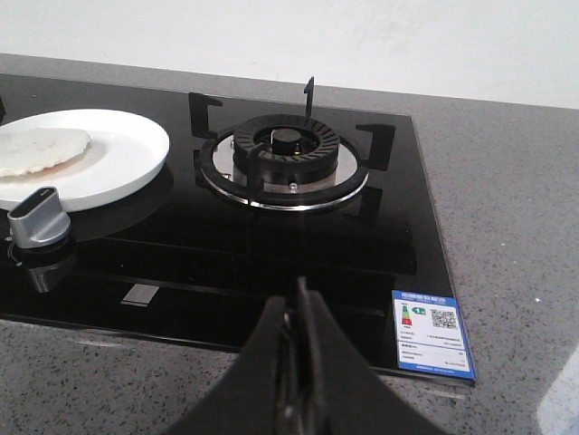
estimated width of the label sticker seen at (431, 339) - 47 mm
